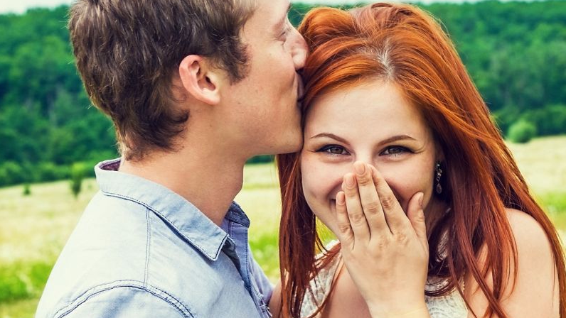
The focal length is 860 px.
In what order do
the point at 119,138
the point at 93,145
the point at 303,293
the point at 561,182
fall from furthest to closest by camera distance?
the point at 93,145 > the point at 561,182 > the point at 303,293 > the point at 119,138

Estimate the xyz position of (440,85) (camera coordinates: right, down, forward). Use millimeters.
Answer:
(553, -258, 3038)

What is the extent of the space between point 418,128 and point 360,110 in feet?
0.71

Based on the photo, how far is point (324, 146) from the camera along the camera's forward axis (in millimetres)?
3059

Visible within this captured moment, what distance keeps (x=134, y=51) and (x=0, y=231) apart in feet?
62.2

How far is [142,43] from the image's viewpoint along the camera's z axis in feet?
9.09

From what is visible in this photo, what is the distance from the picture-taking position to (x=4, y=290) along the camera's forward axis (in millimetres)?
13869

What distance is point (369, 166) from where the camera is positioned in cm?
279

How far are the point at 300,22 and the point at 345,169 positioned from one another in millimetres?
737

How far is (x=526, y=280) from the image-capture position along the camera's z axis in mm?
2874

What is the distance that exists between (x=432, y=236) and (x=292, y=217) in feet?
2.14

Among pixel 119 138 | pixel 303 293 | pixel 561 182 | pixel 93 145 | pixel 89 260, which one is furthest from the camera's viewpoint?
pixel 93 145

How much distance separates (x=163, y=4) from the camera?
274cm

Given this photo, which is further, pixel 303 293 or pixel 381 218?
pixel 303 293

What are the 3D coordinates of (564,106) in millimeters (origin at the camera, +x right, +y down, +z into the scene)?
(23312, -4327, 71586)

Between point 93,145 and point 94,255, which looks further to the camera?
point 93,145

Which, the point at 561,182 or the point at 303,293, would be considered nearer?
the point at 303,293

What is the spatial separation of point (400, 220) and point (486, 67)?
72305mm

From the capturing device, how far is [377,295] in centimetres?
284

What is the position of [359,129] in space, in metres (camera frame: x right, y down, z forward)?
(0.26, -0.10, 2.95)

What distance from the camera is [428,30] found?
3.19 m

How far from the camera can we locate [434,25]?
3.23m

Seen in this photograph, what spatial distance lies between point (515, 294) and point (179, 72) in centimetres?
133
